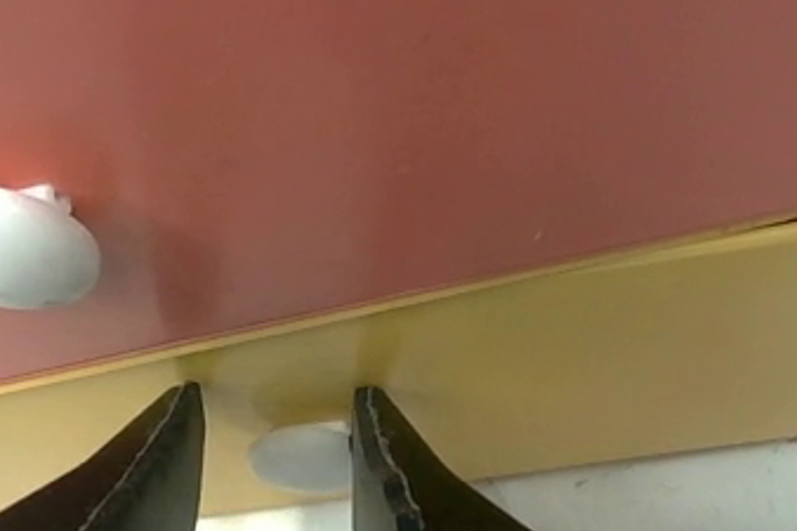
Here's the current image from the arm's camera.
Operator: Do I correct left or right to get aligned with the white knob near [1, 246]?
Robot: Left
Operator: Looking at this frame, how far are the fingertips from the yellow drawer near [788, 329]? Round it.
Robot: Approx. 8cm
Operator: Distance of the red drawer near [352, 15] from the gripper fingertips? Round it.
Robot: Approx. 9cm
